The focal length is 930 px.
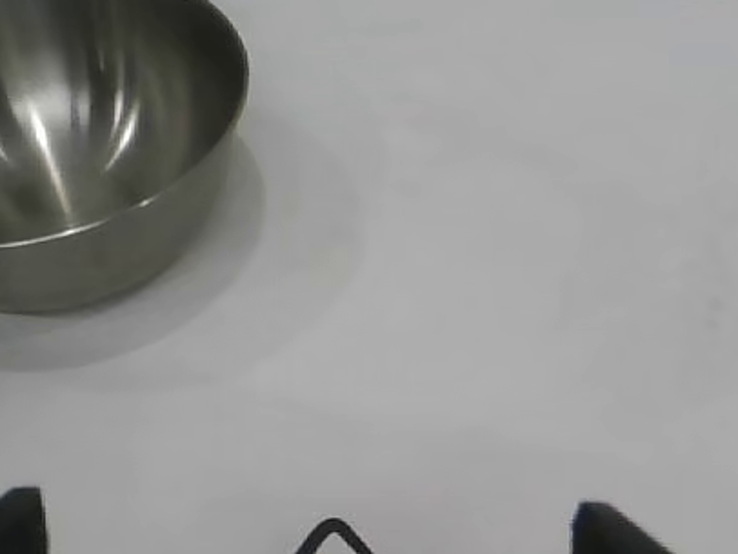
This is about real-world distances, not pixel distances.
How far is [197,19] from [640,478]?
0.314 meters

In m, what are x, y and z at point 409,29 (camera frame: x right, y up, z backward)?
(0.027, 0.167, -0.643)

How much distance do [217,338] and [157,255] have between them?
2.02 inches

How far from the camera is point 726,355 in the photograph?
0.456 metres

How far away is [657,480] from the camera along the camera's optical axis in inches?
15.98

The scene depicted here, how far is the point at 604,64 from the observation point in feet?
2.036

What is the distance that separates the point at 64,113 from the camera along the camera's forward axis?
526 millimetres

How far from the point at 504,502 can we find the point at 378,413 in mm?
68

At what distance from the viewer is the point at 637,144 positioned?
1.853ft

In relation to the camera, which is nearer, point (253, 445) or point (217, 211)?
point (253, 445)

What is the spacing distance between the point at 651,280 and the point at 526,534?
16.6 centimetres

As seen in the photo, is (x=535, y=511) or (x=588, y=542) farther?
(x=535, y=511)

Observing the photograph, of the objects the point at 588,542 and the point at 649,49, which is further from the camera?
the point at 649,49

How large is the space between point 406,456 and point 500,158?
214 millimetres

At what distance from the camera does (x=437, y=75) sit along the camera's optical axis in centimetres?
60.7

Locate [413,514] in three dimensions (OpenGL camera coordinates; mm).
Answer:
(19, -100, -389)

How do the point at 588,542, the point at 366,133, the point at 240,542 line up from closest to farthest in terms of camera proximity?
the point at 588,542 → the point at 240,542 → the point at 366,133

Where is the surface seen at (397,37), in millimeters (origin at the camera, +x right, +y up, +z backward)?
(18, 161, -637)

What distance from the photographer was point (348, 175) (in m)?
0.536

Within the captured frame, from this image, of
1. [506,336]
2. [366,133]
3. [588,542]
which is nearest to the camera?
[588,542]

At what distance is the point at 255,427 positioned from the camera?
0.416 m

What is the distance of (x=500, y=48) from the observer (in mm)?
631

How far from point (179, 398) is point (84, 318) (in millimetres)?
71
